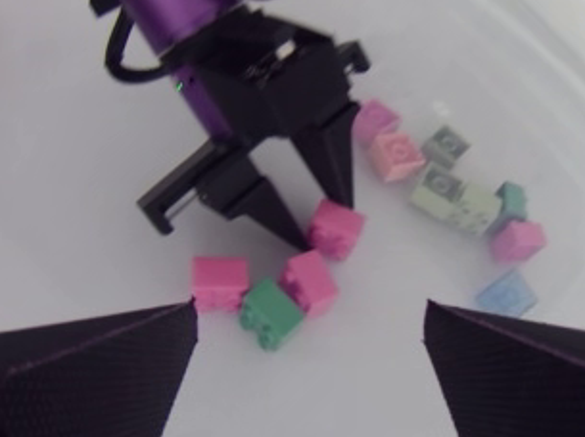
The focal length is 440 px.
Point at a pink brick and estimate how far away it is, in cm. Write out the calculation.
Pixel: (305, 280)
Endpoints: (290, 259), (332, 304)
Size in pixels = √((332 − 290)² + (304 − 259)²) = 62 px
Actual size ≈ 3.5 cm
Depth = focal length × actual size / size in pixels = 440 × 3.5 / 62 = 24.8 cm
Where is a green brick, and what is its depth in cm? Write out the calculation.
Pixel: (271, 317)
Endpoints: (247, 292), (289, 337)
Size in pixels = √((289 − 247)² + (337 − 292)²) = 62 px
Actual size ≈ 3.3 cm
Depth = focal length × actual size / size in pixels = 440 × 3.3 / 62 = 23.4 cm
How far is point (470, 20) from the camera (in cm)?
19.6
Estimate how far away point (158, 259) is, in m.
0.26
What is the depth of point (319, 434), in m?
0.22
